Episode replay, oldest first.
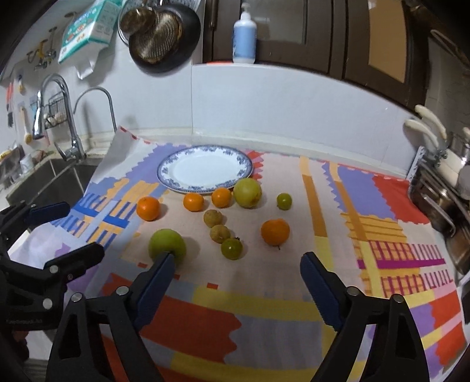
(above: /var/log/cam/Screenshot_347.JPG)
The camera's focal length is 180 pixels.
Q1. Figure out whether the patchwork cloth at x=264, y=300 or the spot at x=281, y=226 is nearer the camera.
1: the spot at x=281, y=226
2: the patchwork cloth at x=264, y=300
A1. 2: the patchwork cloth at x=264, y=300

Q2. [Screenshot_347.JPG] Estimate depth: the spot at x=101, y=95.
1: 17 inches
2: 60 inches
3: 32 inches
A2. 1: 17 inches

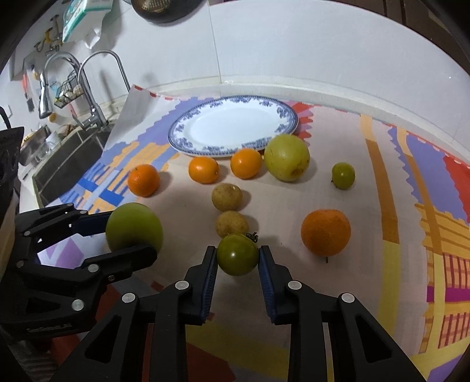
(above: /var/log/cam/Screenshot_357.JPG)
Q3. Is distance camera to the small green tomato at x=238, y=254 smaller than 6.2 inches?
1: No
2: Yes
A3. 2: Yes

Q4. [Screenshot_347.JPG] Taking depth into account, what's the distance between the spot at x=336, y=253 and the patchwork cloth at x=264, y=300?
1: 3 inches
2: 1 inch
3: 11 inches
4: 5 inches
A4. 4: 5 inches

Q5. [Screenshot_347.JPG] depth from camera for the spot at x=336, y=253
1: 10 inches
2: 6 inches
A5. 1: 10 inches

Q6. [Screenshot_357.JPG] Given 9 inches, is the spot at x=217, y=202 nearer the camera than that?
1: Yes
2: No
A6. 1: Yes

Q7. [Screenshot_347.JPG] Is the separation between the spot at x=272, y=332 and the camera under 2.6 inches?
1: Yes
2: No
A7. 2: No

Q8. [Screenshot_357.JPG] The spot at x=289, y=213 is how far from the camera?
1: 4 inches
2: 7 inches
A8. 2: 7 inches

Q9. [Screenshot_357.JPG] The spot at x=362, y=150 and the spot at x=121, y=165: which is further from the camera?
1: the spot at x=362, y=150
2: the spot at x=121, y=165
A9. 2: the spot at x=121, y=165

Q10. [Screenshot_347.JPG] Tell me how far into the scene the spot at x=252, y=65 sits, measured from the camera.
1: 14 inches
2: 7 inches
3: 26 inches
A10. 1: 14 inches

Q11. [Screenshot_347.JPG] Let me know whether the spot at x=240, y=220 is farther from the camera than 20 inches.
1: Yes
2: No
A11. 2: No

